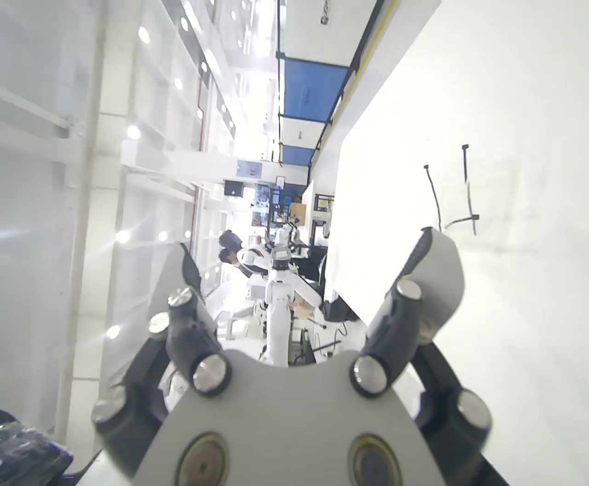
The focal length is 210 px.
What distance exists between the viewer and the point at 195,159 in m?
4.119

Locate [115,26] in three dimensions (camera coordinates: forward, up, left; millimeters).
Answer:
(2817, 2800, 2691)

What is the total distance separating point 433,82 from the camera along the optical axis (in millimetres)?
328

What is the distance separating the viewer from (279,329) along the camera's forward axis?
734 mm

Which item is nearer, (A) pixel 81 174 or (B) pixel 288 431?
(B) pixel 288 431

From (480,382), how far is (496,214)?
0.566 ft

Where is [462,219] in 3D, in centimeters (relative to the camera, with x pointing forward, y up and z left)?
(25.3, 1.1, -18.9)

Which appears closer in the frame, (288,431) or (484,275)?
(288,431)

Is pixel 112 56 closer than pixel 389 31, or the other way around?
pixel 389 31

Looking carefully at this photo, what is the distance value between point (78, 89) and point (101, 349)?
3.542 meters

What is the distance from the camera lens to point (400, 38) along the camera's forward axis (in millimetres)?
1492

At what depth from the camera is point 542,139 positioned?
0.179 meters

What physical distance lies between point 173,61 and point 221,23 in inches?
58.72

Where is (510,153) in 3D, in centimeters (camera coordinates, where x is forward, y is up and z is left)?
(20.4, 7.5, -20.0)

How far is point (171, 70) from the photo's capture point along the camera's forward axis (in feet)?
12.022

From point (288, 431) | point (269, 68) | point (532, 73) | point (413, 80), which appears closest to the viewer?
point (288, 431)

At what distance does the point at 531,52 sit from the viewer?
0.626 feet

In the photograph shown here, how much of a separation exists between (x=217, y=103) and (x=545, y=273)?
5911 mm

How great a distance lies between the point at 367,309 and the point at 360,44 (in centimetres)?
253.6

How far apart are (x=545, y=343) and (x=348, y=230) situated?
0.556 metres

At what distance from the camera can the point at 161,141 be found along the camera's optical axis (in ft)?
12.265

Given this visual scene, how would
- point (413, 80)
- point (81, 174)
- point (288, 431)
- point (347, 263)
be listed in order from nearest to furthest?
point (288, 431) < point (413, 80) < point (347, 263) < point (81, 174)

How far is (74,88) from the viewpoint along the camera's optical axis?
253.0 centimetres
